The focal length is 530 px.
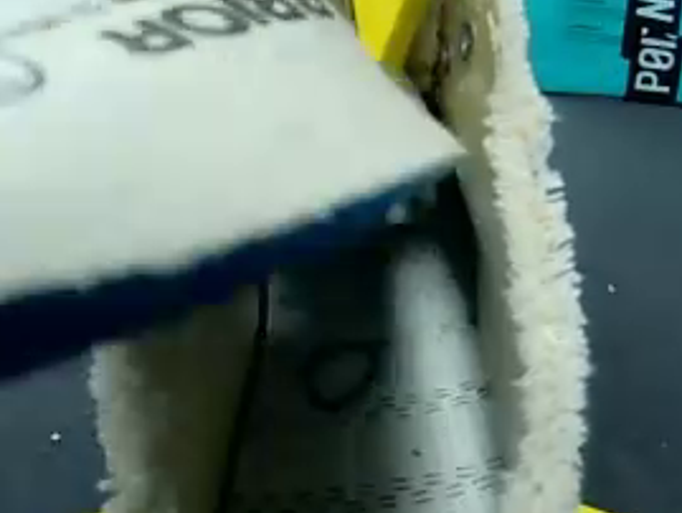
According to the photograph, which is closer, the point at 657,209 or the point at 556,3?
the point at 657,209

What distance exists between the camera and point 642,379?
142 mm

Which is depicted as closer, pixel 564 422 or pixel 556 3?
pixel 564 422

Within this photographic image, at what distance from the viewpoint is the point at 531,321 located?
0.252 feet

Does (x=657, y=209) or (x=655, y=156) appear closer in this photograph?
(x=657, y=209)

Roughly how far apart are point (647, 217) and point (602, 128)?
14.2 cm

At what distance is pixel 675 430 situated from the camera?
124 mm

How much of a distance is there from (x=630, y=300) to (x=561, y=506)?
0.137m

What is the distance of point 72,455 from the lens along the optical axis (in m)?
0.130

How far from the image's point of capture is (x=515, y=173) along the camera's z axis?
0.088 meters

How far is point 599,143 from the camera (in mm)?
316

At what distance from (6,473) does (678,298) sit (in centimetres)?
23.9

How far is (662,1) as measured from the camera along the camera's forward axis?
1.172 feet

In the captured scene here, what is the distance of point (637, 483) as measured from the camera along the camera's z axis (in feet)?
0.365

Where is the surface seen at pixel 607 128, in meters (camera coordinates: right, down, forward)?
(0.191, -0.096, 0.345)

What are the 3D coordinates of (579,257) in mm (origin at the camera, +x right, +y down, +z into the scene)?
(97, -1, 202)

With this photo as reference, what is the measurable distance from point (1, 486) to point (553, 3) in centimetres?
45.3

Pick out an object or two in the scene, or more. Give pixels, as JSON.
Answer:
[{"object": "insole", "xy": [13, 176]}, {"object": "fleece collar", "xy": [518, 293]}]
